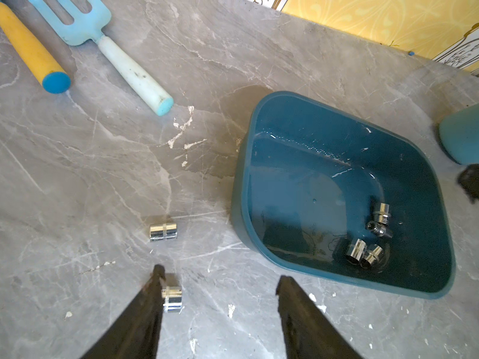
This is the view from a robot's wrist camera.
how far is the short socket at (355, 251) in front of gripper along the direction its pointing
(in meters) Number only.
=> 0.109
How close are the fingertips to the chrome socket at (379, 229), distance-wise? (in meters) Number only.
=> 0.261
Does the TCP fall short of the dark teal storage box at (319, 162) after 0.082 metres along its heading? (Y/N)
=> Y
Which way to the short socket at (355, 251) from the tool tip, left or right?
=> right
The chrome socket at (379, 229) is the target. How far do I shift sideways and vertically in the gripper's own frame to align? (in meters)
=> 0.206 to the right, 0.087 down
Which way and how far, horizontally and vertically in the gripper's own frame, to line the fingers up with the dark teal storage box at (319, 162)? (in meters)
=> 0.140 to the right, 0.023 down
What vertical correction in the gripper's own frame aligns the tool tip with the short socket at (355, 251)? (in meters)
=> 0.093 down
